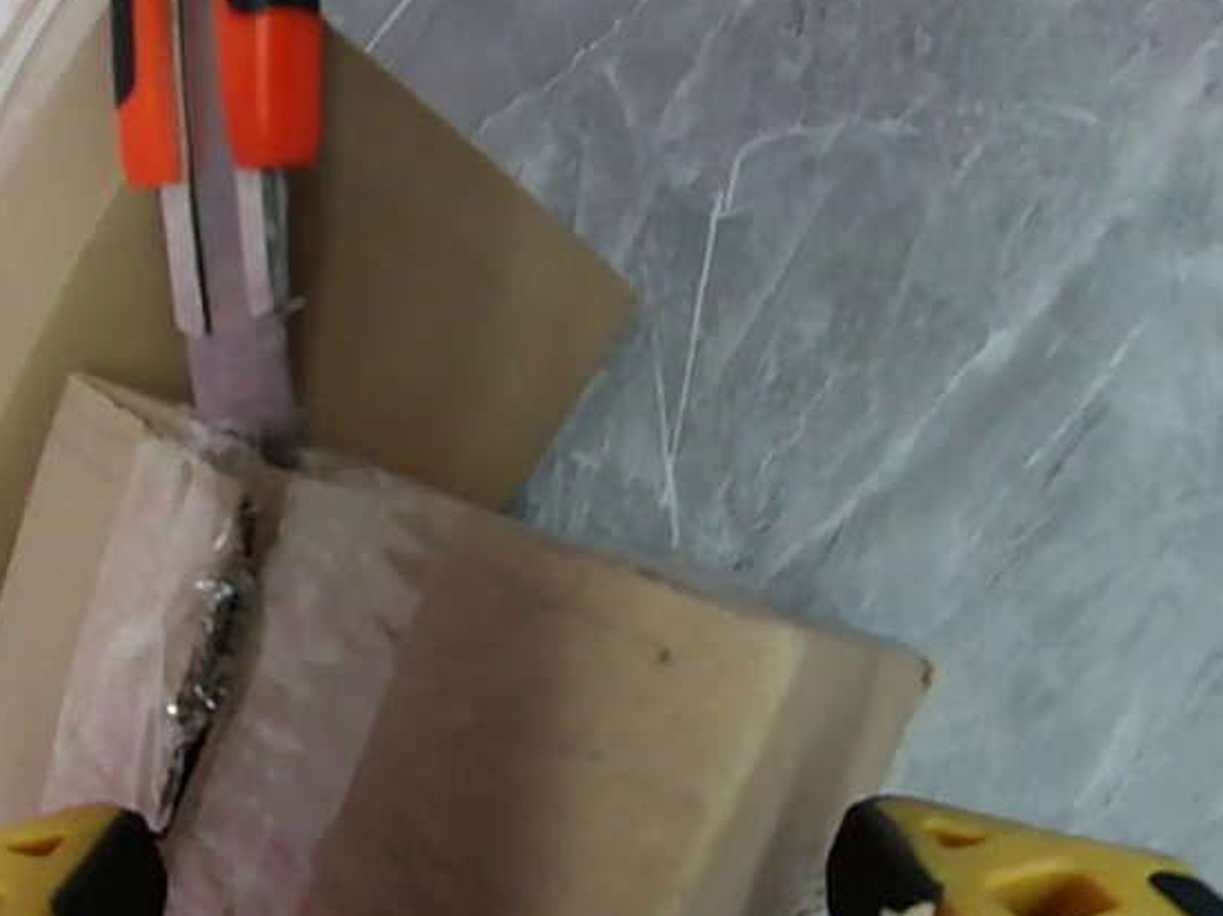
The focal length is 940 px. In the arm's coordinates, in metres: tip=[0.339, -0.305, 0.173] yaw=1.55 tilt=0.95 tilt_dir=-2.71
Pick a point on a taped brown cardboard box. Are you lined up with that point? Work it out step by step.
Taped brown cardboard box: pixel (421, 245)
Where the gripper would land if lowered straight down: (524, 853)
Offset right in the image ~ -0.070 m
Offset up in the image ~ 0.125 m
Image right, in the arm's axes = (cos(yaw), sin(yaw)) = (cos(1.55), sin(1.55)) = (0.021, 1.000)
Image up, in the arm's axes = (-sin(yaw), cos(yaw)) = (-1.000, 0.021)
Move = offset right * image right + offset up * image up = -0.070 * (0.021, 1.000) + 0.125 * (-1.000, 0.021) = (-0.126, -0.067) m
Goal = tip + move = (0.339, -0.305) + (-0.126, -0.067) = (0.213, -0.372) m
Distance to move = sqrt((-0.126)**2 + (-0.067)**2) = 0.143 m
Lined up (within 0.02 m)? 0.143 >= 0.02, so no
